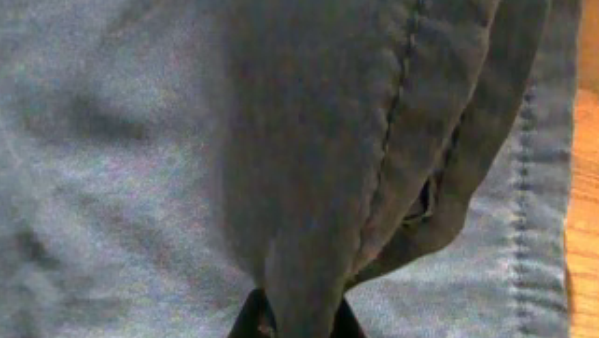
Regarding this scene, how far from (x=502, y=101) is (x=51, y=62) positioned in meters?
0.100

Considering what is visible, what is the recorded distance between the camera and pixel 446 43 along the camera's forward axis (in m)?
0.128

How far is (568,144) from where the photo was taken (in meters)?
0.135

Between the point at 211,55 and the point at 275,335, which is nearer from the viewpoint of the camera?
the point at 275,335

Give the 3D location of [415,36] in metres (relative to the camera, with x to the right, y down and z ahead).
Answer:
(0.025, -0.029, 0.129)

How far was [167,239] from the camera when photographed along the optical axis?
0.144 meters

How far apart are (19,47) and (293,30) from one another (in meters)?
0.062

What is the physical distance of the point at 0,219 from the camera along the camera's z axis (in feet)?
0.475

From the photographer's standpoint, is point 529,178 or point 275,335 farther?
point 529,178

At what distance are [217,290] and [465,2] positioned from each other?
0.086 m

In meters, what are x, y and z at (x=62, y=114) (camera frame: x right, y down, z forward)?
(-0.054, -0.012, 0.136)

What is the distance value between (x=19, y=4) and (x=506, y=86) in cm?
10.8

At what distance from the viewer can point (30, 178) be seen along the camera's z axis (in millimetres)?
141

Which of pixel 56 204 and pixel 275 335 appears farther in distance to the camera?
pixel 56 204

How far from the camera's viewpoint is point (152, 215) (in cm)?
14.2

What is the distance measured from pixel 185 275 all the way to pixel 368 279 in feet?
0.142

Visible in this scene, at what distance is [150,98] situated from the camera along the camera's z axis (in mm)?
135

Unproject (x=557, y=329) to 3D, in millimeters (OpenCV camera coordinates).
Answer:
(62, 38, 149)

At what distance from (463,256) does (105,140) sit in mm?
86

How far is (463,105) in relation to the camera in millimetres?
130

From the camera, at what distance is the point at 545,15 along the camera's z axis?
4.94 inches
